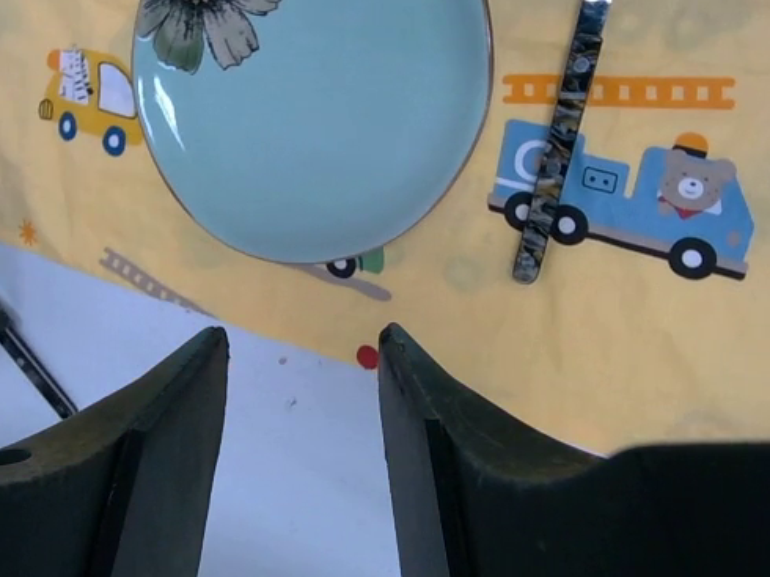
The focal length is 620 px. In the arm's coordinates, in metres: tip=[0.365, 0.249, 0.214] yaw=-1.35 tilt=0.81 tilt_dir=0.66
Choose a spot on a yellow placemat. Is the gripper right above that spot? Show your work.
Yellow placemat: pixel (619, 352)
Where the gripper would land: (462, 239)
Gap right in the picture ~ 0.075 m
Gap up in the picture ~ -0.052 m
Picture right, in the arm's axes = (cos(yaw), sin(yaw)) = (cos(-1.35), sin(-1.35)) = (0.219, -0.976)
Picture up, in the arm's axes = (-sin(yaw), cos(yaw)) = (0.976, 0.219)
Move = gap right * picture right + gap up * picture up = 0.075 * (0.219, -0.976) + (-0.052) * (0.976, 0.219) = (-0.034, -0.085) m
New position = tip + move = (0.365, 0.249) + (-0.034, -0.085) = (0.331, 0.164) m
Distance to move = sqrt((-0.034)**2 + (-0.085)**2) = 0.092 m
Lined up (within 0.02 m)? 0.092 >= 0.02, so no
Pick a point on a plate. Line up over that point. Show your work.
Plate: pixel (311, 47)
Where the gripper would land: (462, 239)
Gap right in the picture ~ -0.076 m
Gap up in the picture ~ 0.097 m
Picture right, in the arm's axes = (cos(yaw), sin(yaw)) = (cos(-1.35), sin(-1.35)) = (0.219, -0.976)
Picture up, in the arm's axes = (-sin(yaw), cos(yaw)) = (0.976, 0.219)
Move = gap right * picture right + gap up * picture up = -0.076 * (0.219, -0.976) + 0.097 * (0.976, 0.219) = (0.078, 0.095) m
New position = tip + move = (0.365, 0.249) + (0.078, 0.095) = (0.443, 0.344) m
Distance to move = sqrt(0.078**2 + 0.095**2) = 0.123 m
Already lined up (within 0.02 m)? 0.123 >= 0.02, so no
